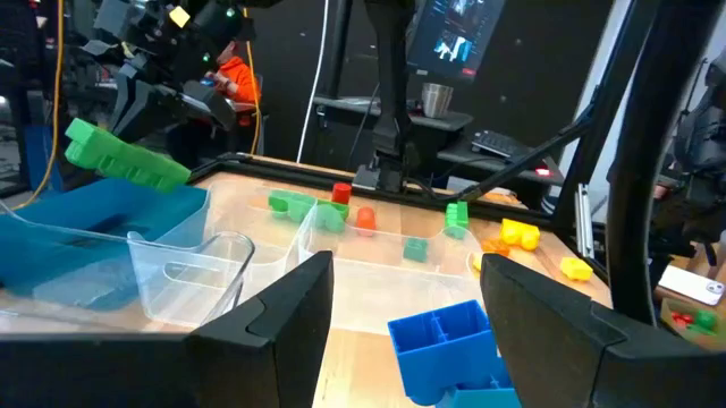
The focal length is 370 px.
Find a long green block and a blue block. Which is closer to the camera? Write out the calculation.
Long green block: pixel (96, 152), depth: about 35.5 cm
Blue block: pixel (445, 347), depth: about 24.0 cm
Comparison: 24.0 < 35.5
Answer: blue block
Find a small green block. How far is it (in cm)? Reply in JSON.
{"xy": [416, 245], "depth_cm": 53.9}
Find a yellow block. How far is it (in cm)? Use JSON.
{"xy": [575, 270], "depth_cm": 56.5}
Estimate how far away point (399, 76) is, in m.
0.668
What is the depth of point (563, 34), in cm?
226.4
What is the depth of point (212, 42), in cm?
41.2
